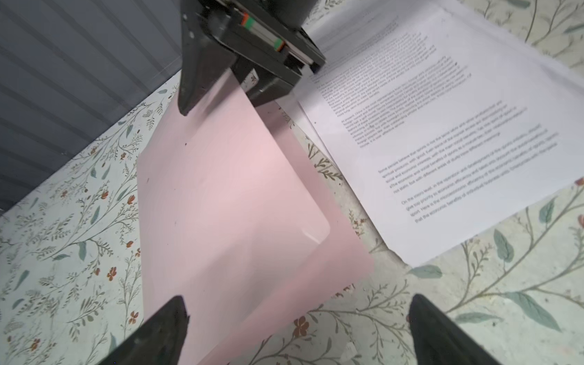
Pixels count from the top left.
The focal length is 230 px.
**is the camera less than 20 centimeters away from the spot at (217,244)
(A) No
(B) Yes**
B

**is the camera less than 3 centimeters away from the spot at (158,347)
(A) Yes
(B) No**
B

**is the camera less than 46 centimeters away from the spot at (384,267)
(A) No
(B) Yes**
B

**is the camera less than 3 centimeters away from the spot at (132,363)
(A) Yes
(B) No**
B

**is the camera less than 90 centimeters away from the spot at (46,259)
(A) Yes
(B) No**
A

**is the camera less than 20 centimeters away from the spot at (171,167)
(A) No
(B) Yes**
A

